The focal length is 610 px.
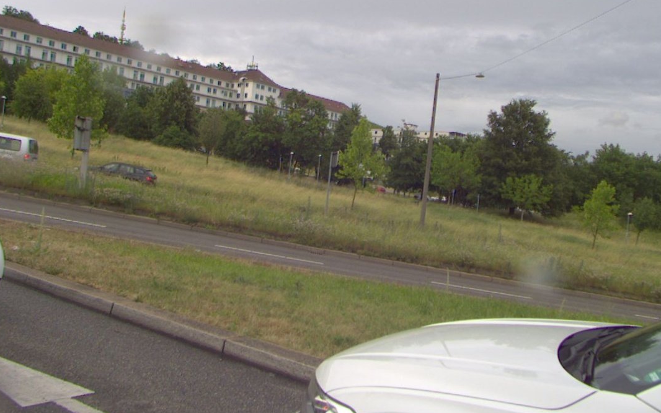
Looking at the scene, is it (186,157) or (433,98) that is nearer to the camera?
(433,98)

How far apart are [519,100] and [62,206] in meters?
67.5

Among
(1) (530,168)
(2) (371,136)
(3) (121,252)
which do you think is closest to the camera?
(3) (121,252)

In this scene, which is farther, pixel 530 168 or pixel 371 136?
pixel 530 168

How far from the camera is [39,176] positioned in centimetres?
2132

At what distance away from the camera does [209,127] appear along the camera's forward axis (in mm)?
64336

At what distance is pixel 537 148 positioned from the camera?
74006 millimetres

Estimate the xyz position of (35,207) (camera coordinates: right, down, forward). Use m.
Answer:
(-9.12, 0.02, 19.05)

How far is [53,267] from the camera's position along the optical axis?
801 cm

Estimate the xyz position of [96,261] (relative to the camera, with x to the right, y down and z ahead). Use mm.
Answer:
(-3537, 792, 9323)

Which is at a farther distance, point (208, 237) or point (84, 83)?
point (84, 83)

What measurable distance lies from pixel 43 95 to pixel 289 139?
30.5m

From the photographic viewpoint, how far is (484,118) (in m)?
78.2

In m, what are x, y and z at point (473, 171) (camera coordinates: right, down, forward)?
(16.29, -3.85, 69.23)

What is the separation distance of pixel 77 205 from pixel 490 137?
64.0m

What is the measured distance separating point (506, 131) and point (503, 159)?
10.9ft

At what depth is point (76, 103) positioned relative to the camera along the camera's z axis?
43338mm

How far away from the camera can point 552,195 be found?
240 ft

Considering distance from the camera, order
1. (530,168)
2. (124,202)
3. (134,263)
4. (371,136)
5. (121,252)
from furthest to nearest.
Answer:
1. (530,168)
2. (371,136)
3. (124,202)
4. (121,252)
5. (134,263)

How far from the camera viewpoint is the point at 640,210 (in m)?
69.8

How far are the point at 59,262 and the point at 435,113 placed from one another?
120ft

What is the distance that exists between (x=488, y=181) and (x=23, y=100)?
188ft

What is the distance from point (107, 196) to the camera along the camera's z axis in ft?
68.0
